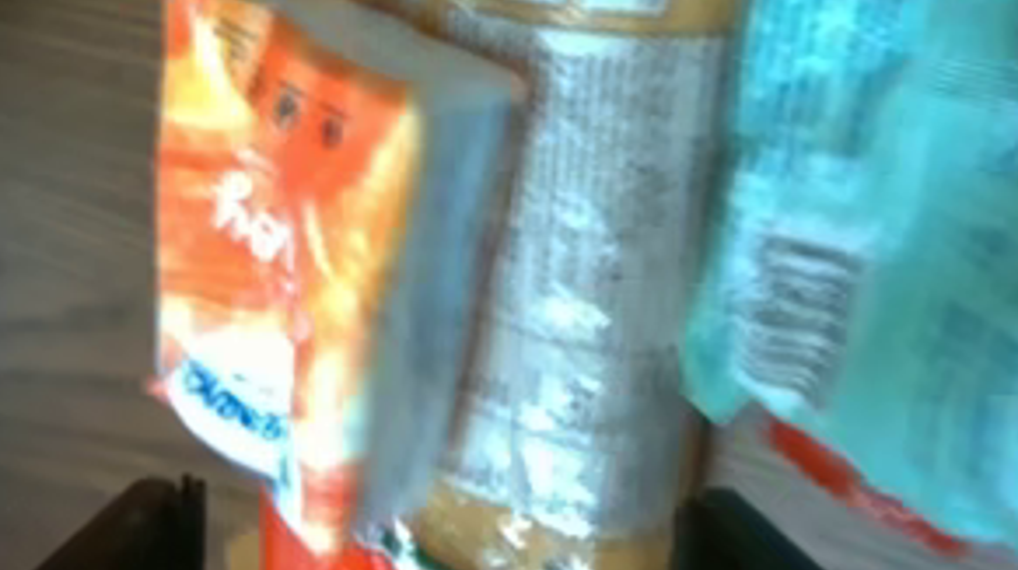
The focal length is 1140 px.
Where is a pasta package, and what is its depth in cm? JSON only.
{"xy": [334, 124], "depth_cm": 14.9}
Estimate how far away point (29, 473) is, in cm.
30.8
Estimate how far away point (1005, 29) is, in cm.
12.7
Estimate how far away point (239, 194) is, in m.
0.162
